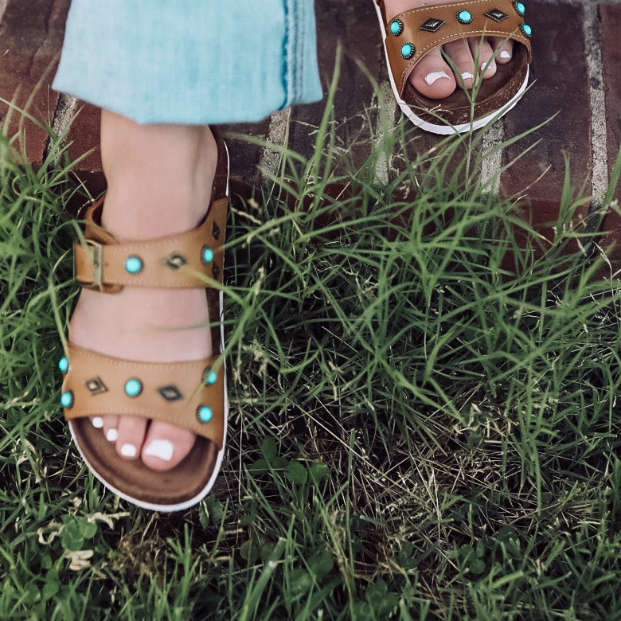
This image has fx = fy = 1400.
Estimate the tan leather sandal @ (151, 379)'s real width, not how big it looks in the image. In cm, please. Digits only. 10.1
Estimate the physical length of the tan leather sandal @ (151, 379) from the picture. In cm, please. Digits only. 24.7
